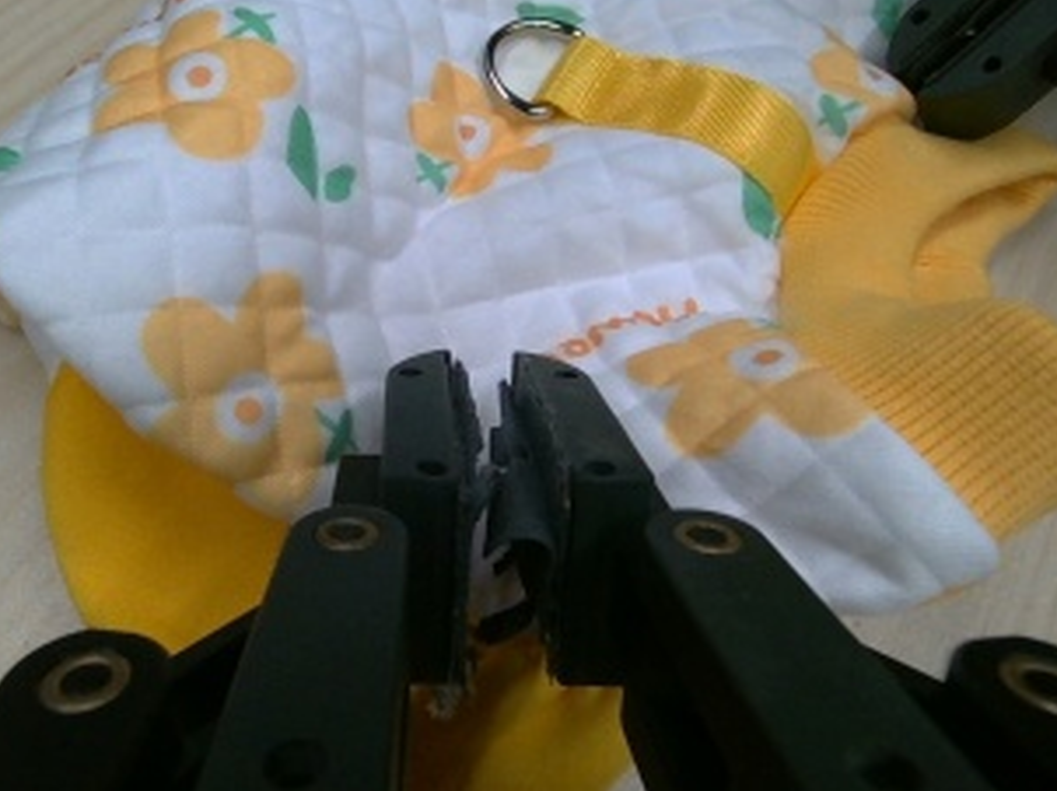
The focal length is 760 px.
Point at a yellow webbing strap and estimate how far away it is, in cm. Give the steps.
Location: (680, 110)
Edge pixels: (562, 58), (816, 167)
Span in pixels = √((816 - 562)² + (167 - 58)²) = 276 px
Real span ≈ 4.9 cm
Depth = focal length · real span / span in pixels = 760 · 4.9 / 276 = 13.5 cm
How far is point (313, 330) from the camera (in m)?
0.099
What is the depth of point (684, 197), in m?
0.114
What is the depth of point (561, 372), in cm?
9.5
